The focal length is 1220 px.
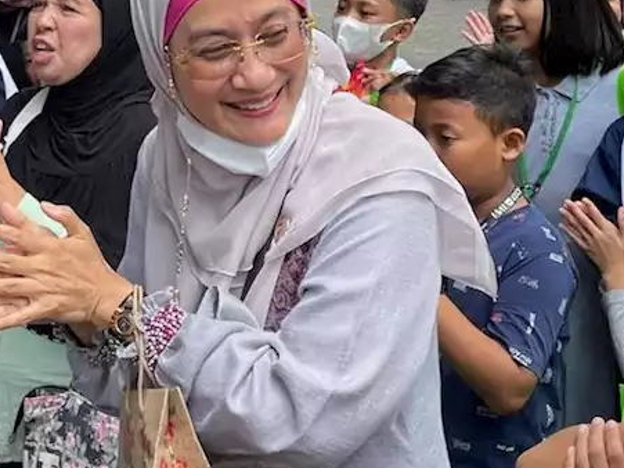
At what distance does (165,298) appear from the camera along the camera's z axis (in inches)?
68.6

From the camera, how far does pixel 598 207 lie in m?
3.38

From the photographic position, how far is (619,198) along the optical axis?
3.40 metres

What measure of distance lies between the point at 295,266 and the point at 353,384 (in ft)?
0.68

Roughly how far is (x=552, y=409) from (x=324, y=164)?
1.07m

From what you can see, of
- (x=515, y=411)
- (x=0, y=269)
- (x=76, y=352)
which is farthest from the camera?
(x=515, y=411)

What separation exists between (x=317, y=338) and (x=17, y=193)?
52 cm

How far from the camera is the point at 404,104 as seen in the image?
344 cm

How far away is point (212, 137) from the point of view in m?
1.86

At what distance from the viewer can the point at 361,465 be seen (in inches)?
72.7

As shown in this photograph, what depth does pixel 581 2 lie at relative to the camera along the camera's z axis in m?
3.74

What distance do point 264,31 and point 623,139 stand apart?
1927 millimetres

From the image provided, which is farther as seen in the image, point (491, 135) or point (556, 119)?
point (556, 119)

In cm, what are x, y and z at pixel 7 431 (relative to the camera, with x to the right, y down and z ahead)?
(-60, 39, 239)

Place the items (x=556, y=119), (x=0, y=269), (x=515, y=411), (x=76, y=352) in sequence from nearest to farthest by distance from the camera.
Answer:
1. (x=0, y=269)
2. (x=76, y=352)
3. (x=515, y=411)
4. (x=556, y=119)

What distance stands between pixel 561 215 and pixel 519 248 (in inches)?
25.8

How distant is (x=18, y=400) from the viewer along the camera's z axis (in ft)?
7.83

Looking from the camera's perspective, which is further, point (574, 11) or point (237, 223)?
point (574, 11)

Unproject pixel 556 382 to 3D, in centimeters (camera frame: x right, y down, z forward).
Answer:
(49, 30, 270)

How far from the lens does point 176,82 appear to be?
6.17 ft

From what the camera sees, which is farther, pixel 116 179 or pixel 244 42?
pixel 116 179

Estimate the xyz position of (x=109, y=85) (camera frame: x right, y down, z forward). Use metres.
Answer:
(-0.46, -0.34, 2.74)

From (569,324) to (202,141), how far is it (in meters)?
1.16
